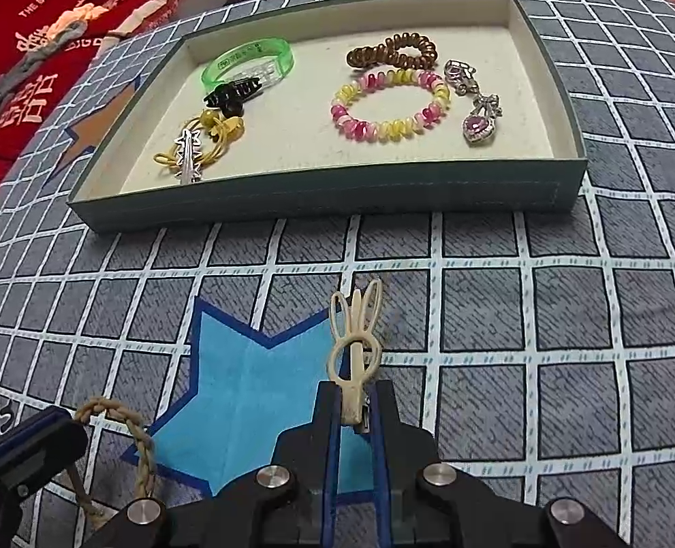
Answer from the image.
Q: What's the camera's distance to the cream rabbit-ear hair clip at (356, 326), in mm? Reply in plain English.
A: The range from the camera to the cream rabbit-ear hair clip at (356, 326) is 142 mm.
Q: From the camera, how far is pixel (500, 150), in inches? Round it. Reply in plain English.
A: Looking through the camera, pixel (500, 150) is about 8 in away.
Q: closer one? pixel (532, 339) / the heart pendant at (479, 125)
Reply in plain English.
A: Depth-wise, of pixel (532, 339) and the heart pendant at (479, 125), the nearer is pixel (532, 339).
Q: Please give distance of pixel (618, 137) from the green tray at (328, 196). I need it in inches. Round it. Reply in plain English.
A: A string stretched from pixel (618, 137) to the green tray at (328, 196) would measure 7 in.
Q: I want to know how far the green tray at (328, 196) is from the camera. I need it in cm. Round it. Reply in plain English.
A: The green tray at (328, 196) is at a depth of 19 cm.
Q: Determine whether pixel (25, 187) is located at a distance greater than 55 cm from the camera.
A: nope
